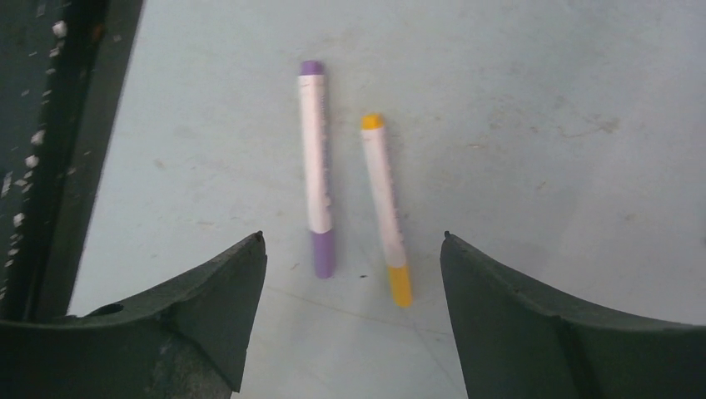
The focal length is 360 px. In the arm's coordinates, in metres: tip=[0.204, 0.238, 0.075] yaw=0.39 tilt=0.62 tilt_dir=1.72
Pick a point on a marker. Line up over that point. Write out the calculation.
Marker: pixel (371, 125)
Where the gripper would land: (334, 197)
Gap right in the picture ≈ 0.019 m
Gap up in the picture ≈ 0.042 m
Picture right, in the arm's axes = (cos(yaw), sin(yaw)) = (cos(0.39), sin(0.39)) = (0.925, 0.380)
Picture up, in the arm's axes = (-sin(yaw), cos(yaw)) = (-0.380, 0.925)
Move = gap right * picture right + gap up * picture up = 0.019 * (0.925, 0.380) + 0.042 * (-0.380, 0.925) = (0.002, 0.046) m
Goal = tip + move = (0.204, 0.238) + (0.002, 0.046) = (0.206, 0.284) m
Distance to move = sqrt(0.002^2 + 0.046^2) = 0.046 m
Lined up to begin with (within 0.02 m)? 0.046 >= 0.02, so no
